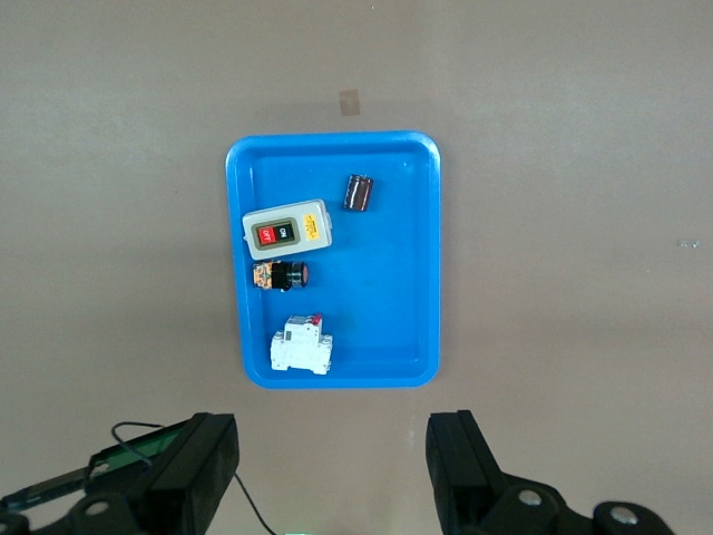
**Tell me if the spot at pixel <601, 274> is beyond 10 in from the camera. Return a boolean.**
true

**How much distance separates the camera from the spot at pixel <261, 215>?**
0.516 m

